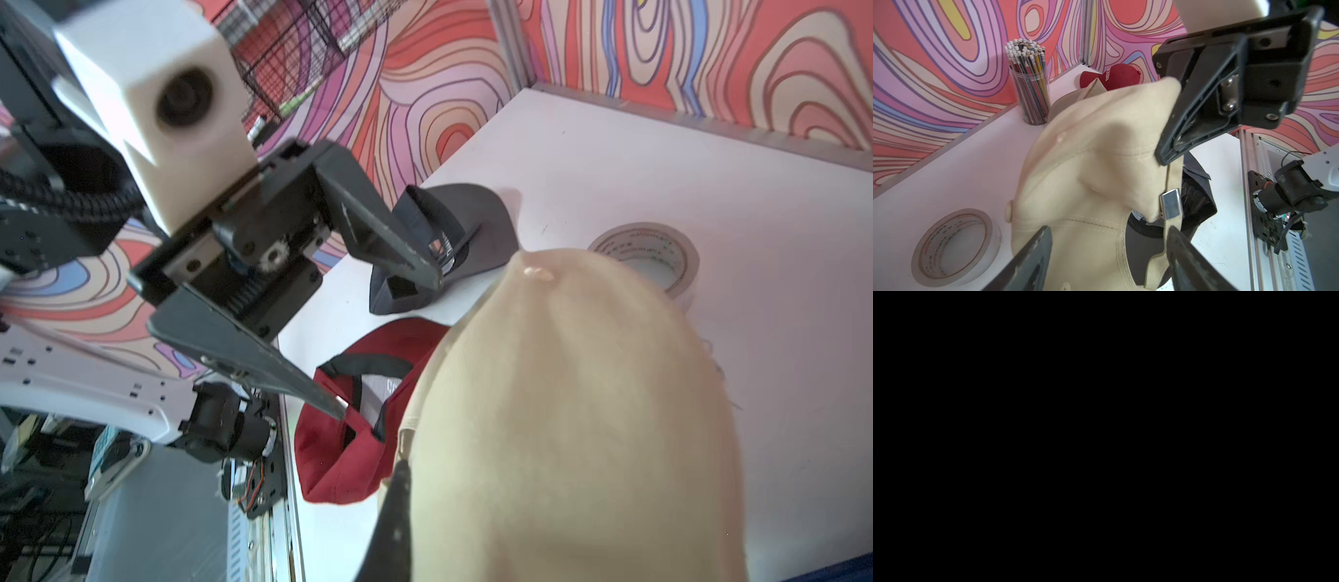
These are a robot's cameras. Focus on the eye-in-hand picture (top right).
> Left/right offset of the pencil cup at (1031, 83) with respect to the end effector?
Around 17.6 centimeters left.
> Left/right offset of the tape roll at (956, 246) with respect to the end effector?
Around 26.0 centimeters left.
> Left/right offset of the silver metal buckle at (1171, 206) with respect to the end effector?
Around 5.4 centimeters right.
> What depth would a depth sensor at the camera report for the pencil cup at (1031, 83)?
Somewhere near 38.2 centimeters.
